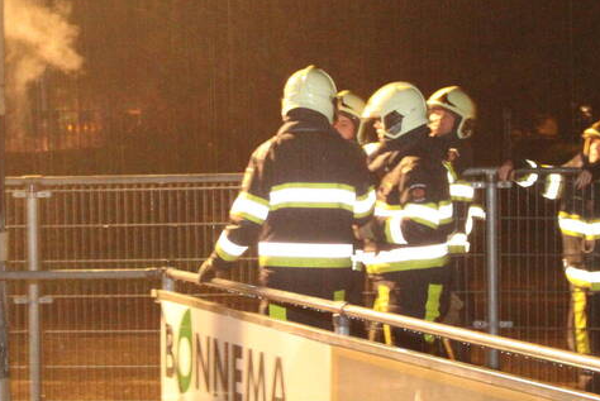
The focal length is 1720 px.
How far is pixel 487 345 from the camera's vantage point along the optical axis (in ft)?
20.0

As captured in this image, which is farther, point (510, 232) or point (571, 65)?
point (571, 65)

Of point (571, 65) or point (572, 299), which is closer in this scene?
point (572, 299)

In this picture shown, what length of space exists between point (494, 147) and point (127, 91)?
862 centimetres

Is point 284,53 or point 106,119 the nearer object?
point 284,53

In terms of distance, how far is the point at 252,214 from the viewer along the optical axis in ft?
29.1

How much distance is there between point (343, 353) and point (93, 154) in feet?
92.7

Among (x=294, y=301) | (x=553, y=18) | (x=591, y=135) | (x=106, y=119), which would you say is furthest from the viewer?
(x=106, y=119)

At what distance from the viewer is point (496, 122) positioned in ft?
120

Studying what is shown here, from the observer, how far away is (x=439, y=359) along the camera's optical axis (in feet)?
20.2

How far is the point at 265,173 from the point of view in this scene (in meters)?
8.93

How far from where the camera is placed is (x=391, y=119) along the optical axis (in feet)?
31.0

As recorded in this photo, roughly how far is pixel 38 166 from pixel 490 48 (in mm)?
9238

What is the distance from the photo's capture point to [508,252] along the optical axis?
11.3 meters

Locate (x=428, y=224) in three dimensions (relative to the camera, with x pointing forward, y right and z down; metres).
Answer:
(9.17, 0.68, 0.13)

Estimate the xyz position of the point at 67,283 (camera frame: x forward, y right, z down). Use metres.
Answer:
(11.06, -1.50, 0.54)

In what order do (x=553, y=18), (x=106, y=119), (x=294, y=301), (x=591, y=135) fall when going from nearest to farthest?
(x=294, y=301), (x=591, y=135), (x=553, y=18), (x=106, y=119)

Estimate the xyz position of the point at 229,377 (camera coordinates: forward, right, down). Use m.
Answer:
(8.32, -0.34, 0.86)

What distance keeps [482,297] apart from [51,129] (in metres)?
29.0

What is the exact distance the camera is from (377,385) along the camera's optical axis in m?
6.66

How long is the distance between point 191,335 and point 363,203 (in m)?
1.30

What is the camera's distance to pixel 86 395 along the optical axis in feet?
37.8

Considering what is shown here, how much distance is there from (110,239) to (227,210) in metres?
0.79
